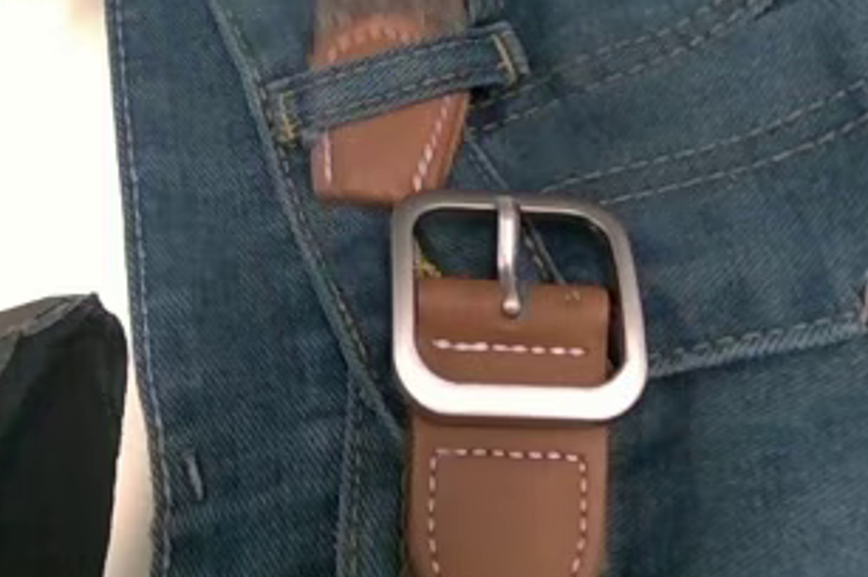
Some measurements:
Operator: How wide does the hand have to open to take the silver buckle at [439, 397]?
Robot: Around 3.7 centimeters
